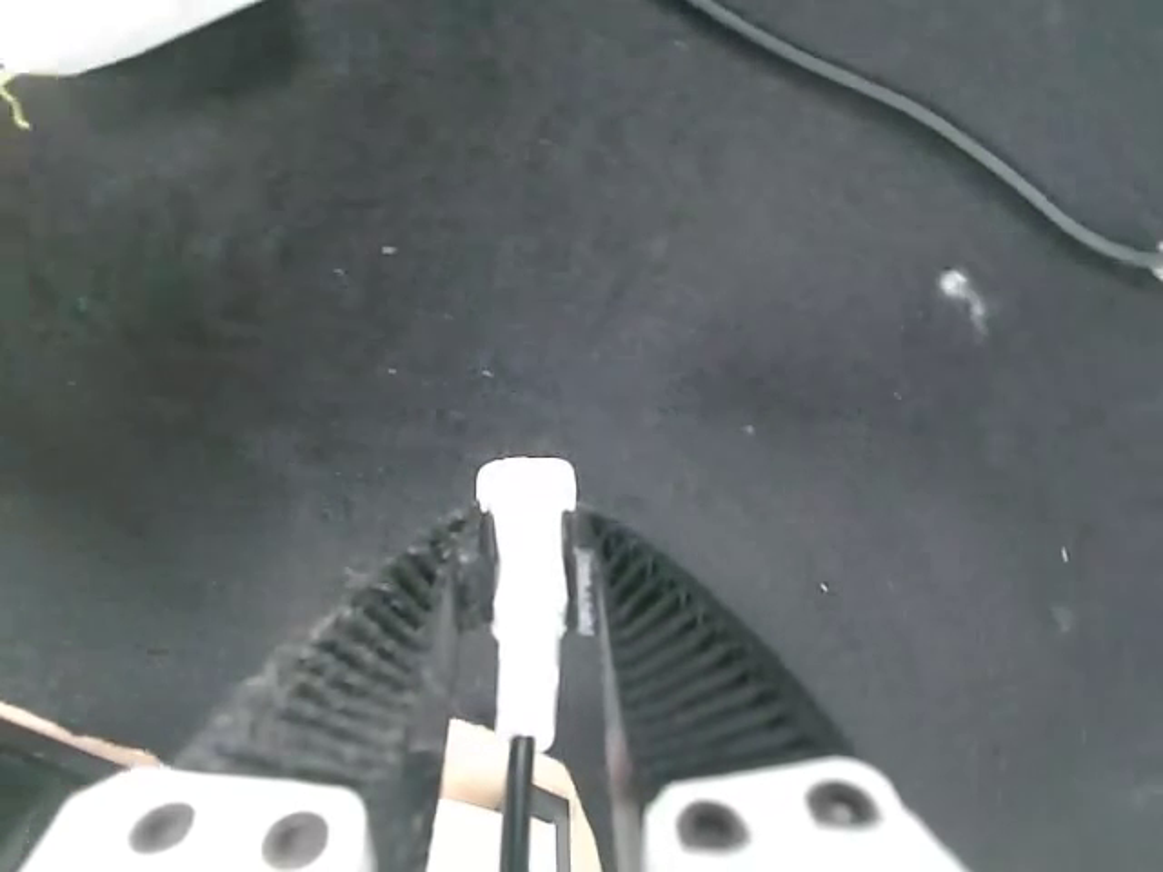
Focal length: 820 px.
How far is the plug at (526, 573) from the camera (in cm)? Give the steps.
Actual size: about 4.0 cm
Edges: (526, 458), (526, 736)
Size in pixels = 736 - 458 = 278 px
Depth = focal length * actual size / size in pixels = 820 * 4.0 / 278 = 11.8 cm
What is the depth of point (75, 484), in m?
0.195
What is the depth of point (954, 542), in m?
0.198
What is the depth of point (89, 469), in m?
0.194
